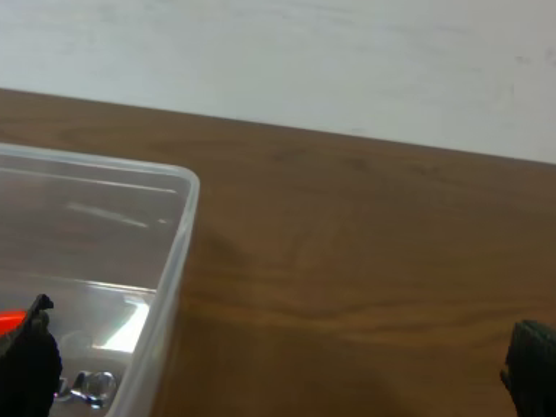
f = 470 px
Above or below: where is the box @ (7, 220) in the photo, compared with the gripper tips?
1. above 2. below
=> 1.
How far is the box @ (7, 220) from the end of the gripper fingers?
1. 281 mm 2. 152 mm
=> 1.
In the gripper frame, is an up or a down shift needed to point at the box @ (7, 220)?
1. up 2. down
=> 2.
